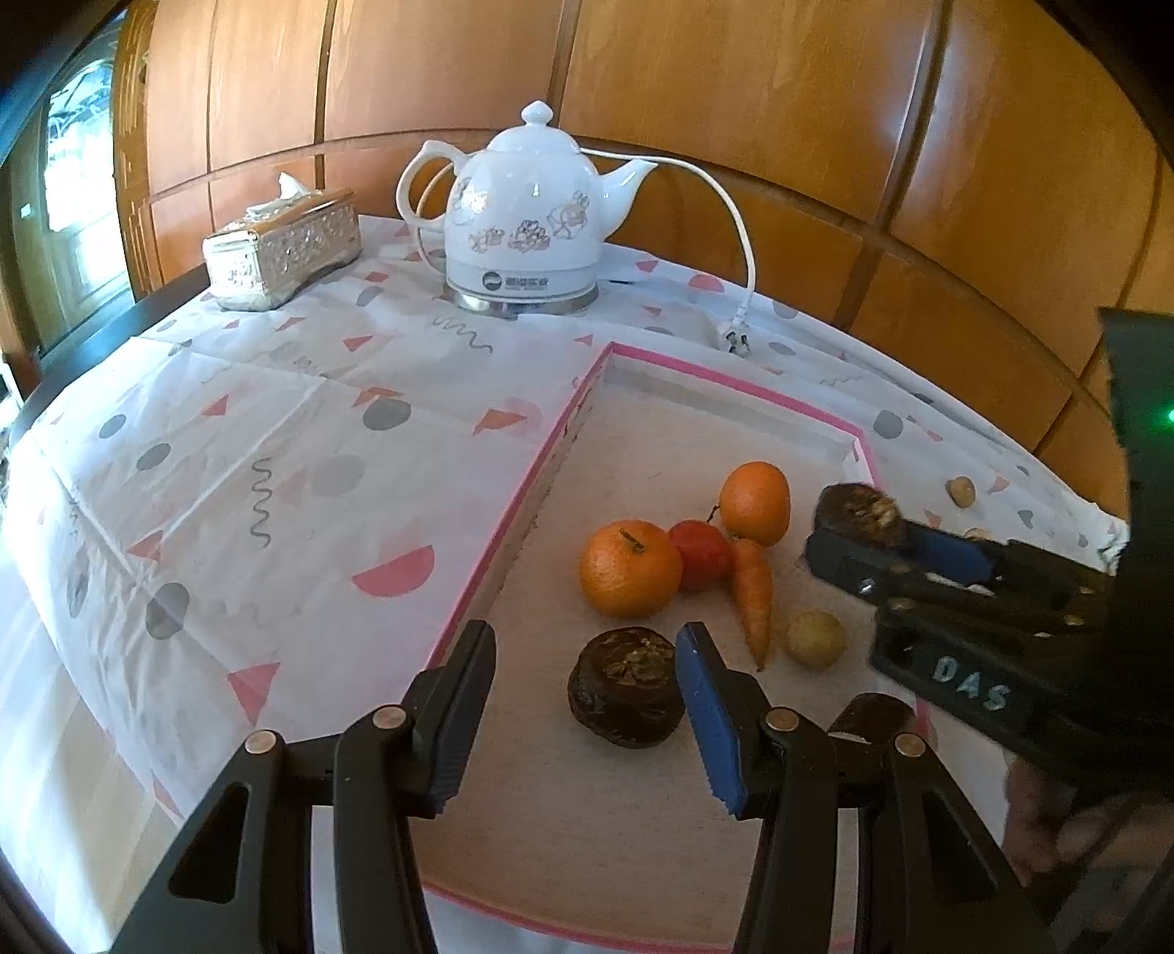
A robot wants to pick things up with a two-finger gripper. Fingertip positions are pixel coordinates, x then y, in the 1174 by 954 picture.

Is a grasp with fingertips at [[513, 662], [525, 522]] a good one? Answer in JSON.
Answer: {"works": false, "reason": "misses"}

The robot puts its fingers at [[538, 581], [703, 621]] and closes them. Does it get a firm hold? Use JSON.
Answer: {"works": true}

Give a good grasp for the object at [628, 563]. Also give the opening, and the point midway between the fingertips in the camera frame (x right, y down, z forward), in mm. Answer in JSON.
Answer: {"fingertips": [[563, 544], [684, 638]], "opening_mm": 63, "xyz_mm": [15, 31, 177]}

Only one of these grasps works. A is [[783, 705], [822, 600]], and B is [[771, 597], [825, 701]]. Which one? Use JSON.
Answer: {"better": "A", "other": "blocked"}

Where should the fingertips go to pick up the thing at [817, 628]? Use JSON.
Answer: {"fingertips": [[739, 649], [862, 647]]}

